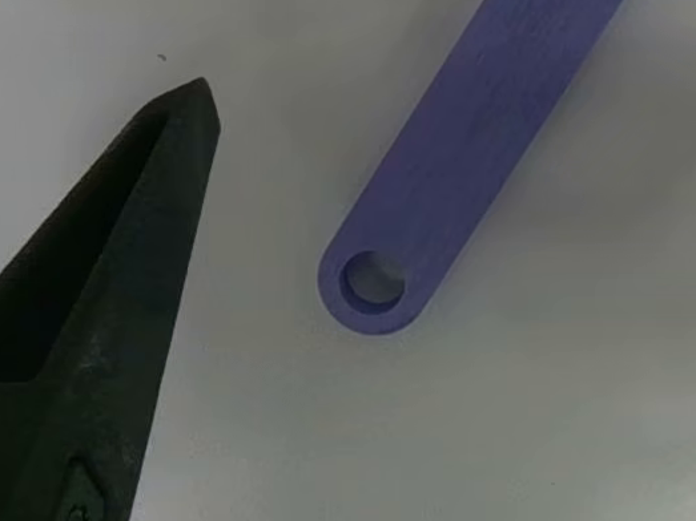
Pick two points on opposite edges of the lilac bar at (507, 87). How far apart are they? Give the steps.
Physical size: about 1.8 cm
Endpoints: (451, 51), (548, 113)
Apparent size = sqrt((548 - 451)^2 + (113 - 51)^2) = 115 px
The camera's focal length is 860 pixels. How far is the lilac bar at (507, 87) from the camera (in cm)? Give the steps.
Depth = focal length * physical size / apparent size = 860 * 1.8 / 115 = 13.5 cm
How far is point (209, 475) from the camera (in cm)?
14.6
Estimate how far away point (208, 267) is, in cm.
14.4
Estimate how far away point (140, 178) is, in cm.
10.1
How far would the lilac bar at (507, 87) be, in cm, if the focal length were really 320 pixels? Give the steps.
Depth = focal length * physical size / apparent size = 320 * 1.8 / 115 = 5.0 cm
